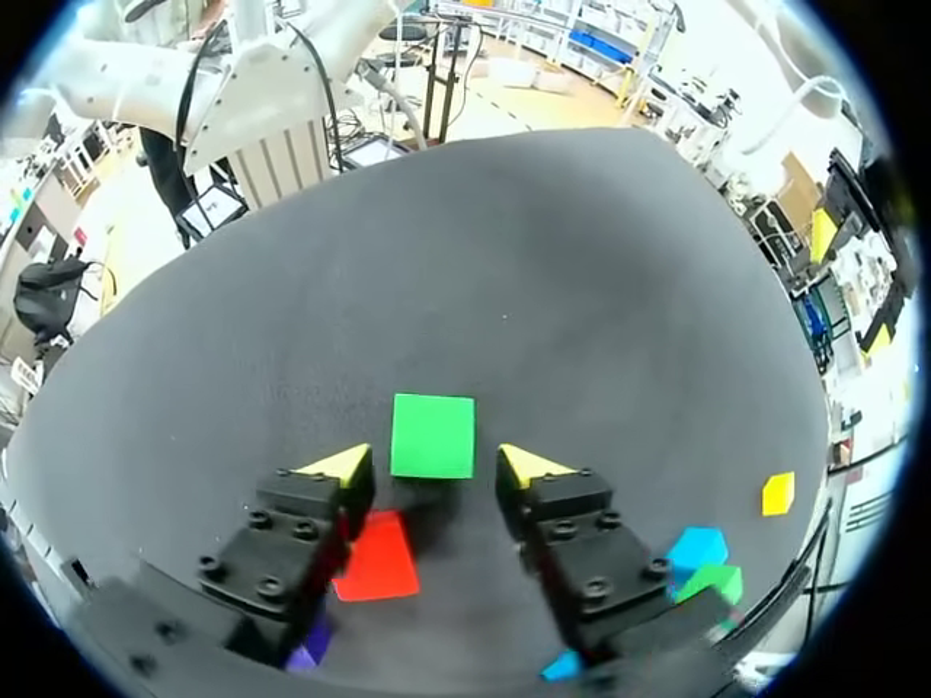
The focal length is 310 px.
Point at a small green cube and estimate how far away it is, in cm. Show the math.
Position in the image: (434, 425)
Edge pixels: (392, 434), (473, 439)
Size in pixels = sqrt((473 - 392)**2 + (439 - 434)**2) = 81 px
Real size ~ 2.9 cm
Distance from the camera = focal length * real size / size in pixels = 310 * 2.9 / 81 = 11.1 cm
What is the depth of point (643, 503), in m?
0.129
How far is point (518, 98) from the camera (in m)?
1.862
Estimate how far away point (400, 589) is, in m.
0.080
